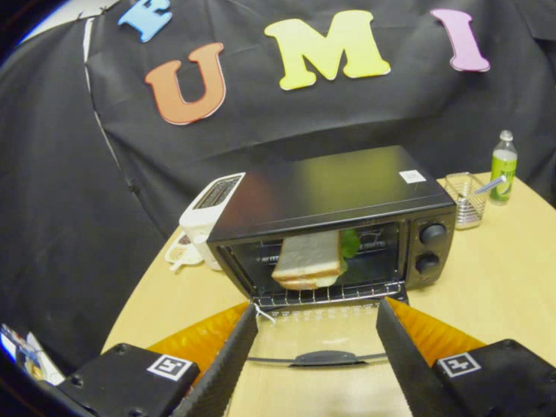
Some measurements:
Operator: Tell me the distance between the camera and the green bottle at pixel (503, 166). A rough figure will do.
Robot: 34 centimetres
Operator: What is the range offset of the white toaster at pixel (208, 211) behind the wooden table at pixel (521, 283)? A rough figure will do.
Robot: 22 centimetres
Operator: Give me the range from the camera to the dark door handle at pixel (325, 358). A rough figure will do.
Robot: 27 centimetres
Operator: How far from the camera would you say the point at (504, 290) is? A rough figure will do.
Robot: 23 centimetres
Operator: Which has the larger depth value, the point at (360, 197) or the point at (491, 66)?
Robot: The point at (491, 66)
